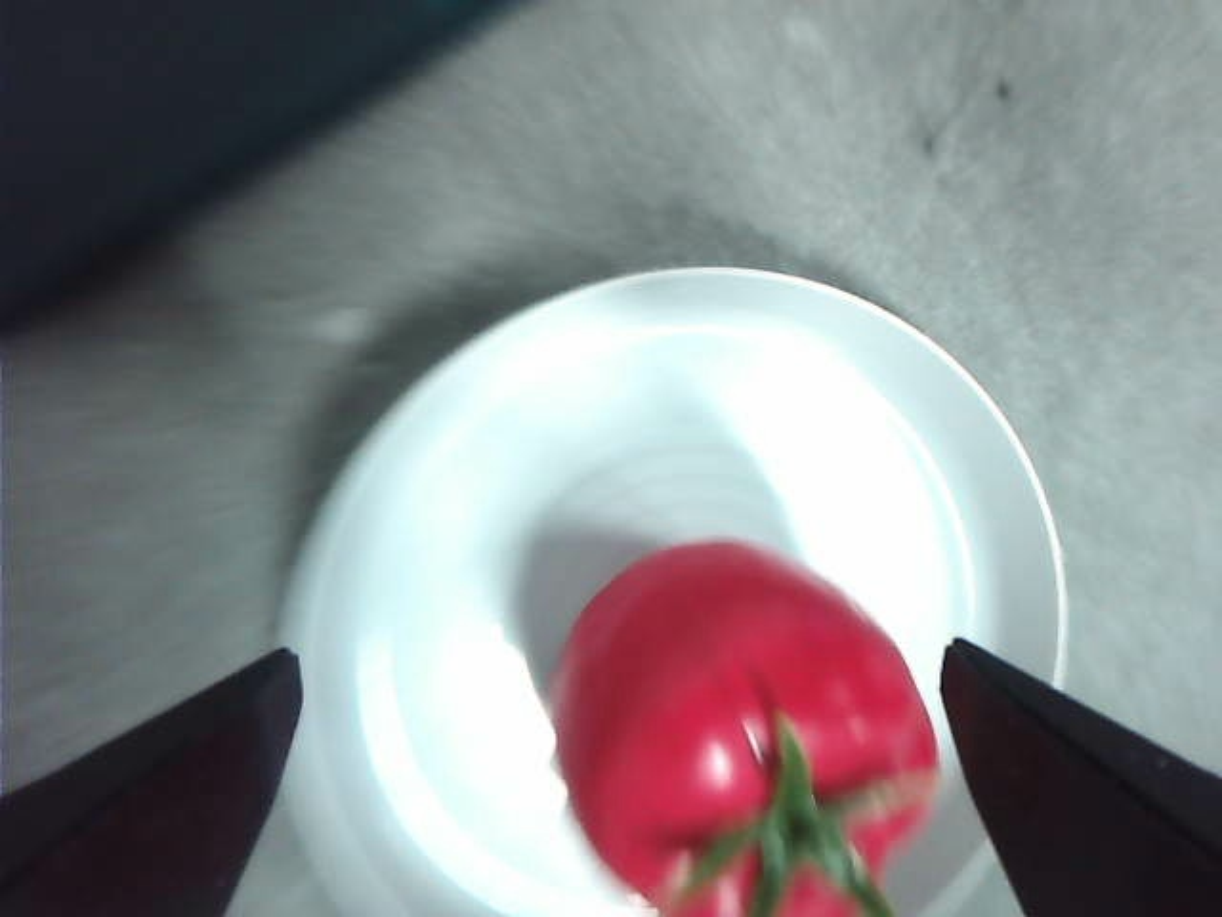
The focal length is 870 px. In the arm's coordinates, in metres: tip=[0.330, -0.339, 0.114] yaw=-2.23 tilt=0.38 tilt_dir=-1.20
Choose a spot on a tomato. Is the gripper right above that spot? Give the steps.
Tomato: pixel (745, 726)
Where the gripper would land: (558, 572)
Gap right in the picture ≈ 0.022 m
Gap up in the picture ≈ -0.016 m
Picture right, in the arm's axes = (cos(yaw), sin(yaw)) = (cos(-2.23), sin(-2.23)) = (-0.612, -0.790)
Picture up, in the arm's axes = (-sin(yaw), cos(yaw)) = (0.790, -0.612)
Move = gap right * picture right + gap up * picture up = 0.022 * (-0.612, -0.790) + (-0.016) * (0.790, -0.612) = (-0.026, -0.008) m
Target = tip + move = (0.330, -0.339) + (-0.026, -0.008) = (0.304, -0.347) m
Length of the move = sqrt((-0.026)^2 + (-0.008)^2) = 0.027 m
Lined up (within 0.02 m)? 0.027 >= 0.02, so no
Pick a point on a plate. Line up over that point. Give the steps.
Plate: pixel (480, 383)
Where the gripper would land: (558, 572)
Gap right in the picture ≈ -0.018 m
Gap up in the picture ≈ 0.044 m
Picture right, in the arm's axes = (cos(yaw), sin(yaw)) = (cos(-2.23), sin(-2.23)) = (-0.612, -0.790)
Picture up, in the arm's axes = (-sin(yaw), cos(yaw)) = (0.790, -0.612)
Move = gap right * picture right + gap up * picture up = -0.018 * (-0.612, -0.790) + 0.044 * (0.790, -0.612) = (0.046, -0.013) m
Target = tip + move = (0.330, -0.339) + (0.046, -0.013) = (0.376, -0.352) m
Length of the move = sqrt(0.046^2 + (-0.013)^2) = 0.048 m
Lined up before moving (within 0.02 m)? 0.048 >= 0.02, so no
